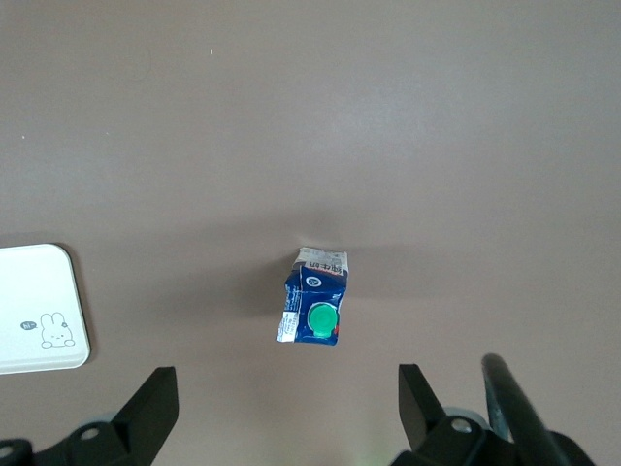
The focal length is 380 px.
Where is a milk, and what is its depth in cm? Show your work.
Position in the image: (315, 311)
Edges: (286, 292), (341, 301)
Span in the image = √((341 - 286)² + (301 - 292)²) = 56 px
True span ≈ 6.2 cm
Distance from the camera = focal length · true span / span in the image = 380 · 6.2 / 56 = 42.1 cm
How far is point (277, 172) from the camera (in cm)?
58.3
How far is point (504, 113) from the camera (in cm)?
55.4
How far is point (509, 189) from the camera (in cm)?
57.4
